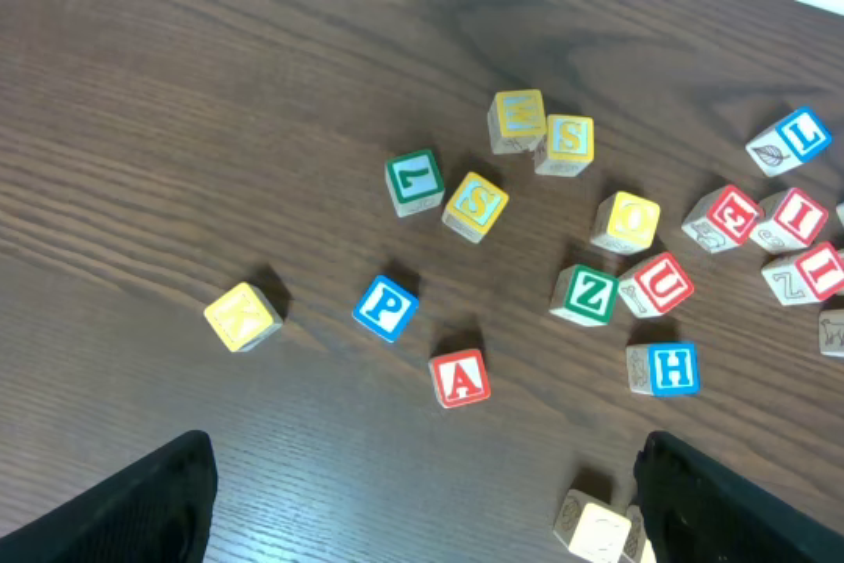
(1) If you index the photo as a matrix with rows counted from the top, does the yellow cube at pixel (x=475, y=205) sit in a later row than the yellow-topped cube at pixel (x=518, y=119)?
[A] no
[B] yes
Solution: B
(2) If you read the image row by row starting at the top edge, which of the yellow-topped cube at pixel (x=518, y=119) or the yellow cube at pixel (x=475, y=205) comes up first?
[A] the yellow-topped cube
[B] the yellow cube
Solution: A
